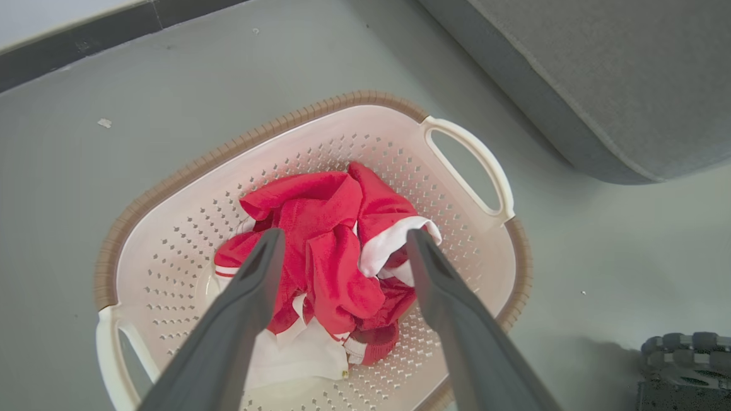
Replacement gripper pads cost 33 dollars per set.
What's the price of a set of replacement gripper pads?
A set costs 33 dollars.

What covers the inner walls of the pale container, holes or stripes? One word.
Holes

Estimate the distance from the camera to the cream basket at (169, 227).
The camera sees the cream basket at (169, 227) at a depth of 230 mm.

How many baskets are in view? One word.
One

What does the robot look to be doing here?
It seems to be reaching into a laundry basket to pick up red and white fabric.

